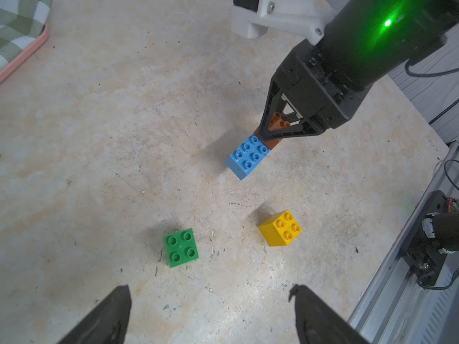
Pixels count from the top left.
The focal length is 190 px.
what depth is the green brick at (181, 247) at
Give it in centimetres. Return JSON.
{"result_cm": 20.2}

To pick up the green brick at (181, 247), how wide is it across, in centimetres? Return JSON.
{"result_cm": 3.1}

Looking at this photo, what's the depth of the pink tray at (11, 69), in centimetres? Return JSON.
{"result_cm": 23.7}

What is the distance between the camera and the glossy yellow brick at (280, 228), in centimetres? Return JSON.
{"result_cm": 24.0}

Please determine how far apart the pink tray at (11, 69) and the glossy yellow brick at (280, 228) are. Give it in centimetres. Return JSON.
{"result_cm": 38.1}

